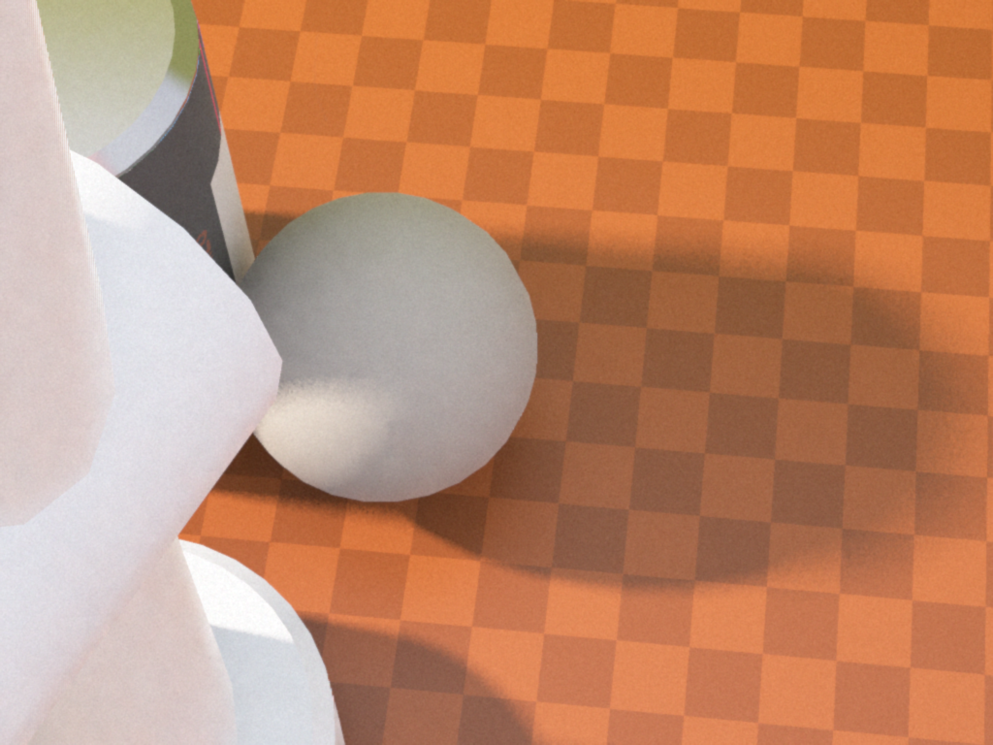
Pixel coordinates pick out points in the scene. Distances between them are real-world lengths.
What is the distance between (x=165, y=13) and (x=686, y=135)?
0.16 m

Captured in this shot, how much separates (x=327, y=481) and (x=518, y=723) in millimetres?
66

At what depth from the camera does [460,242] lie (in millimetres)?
471

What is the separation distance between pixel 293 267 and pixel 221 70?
0.394 ft

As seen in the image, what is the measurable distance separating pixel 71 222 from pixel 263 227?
0.885ft

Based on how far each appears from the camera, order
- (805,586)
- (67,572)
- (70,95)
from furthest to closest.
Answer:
(805,586)
(70,95)
(67,572)

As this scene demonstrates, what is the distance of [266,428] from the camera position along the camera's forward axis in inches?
18.66

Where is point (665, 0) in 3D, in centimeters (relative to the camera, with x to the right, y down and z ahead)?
(4.3, -9.4, 57.6)

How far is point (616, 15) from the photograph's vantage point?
57.5 centimetres

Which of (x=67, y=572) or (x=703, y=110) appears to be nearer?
(x=67, y=572)

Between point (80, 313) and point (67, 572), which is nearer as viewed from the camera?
point (80, 313)

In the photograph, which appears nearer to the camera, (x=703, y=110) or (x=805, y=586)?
(x=805, y=586)

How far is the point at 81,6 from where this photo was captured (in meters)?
0.44

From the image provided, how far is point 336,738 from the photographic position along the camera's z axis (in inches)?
17.89

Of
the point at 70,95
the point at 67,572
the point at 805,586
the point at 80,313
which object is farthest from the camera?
the point at 805,586

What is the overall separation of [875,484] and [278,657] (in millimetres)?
142

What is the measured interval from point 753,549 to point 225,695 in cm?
12.9

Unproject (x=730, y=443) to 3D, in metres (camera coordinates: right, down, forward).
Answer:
(0.053, 0.016, 0.513)

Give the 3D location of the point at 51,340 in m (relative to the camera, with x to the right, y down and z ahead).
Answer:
(-0.055, -0.004, 0.283)

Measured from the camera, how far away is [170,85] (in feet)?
1.42

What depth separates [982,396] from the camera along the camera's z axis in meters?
0.52

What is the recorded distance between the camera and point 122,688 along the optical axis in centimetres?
37.6

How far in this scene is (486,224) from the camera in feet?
1.79
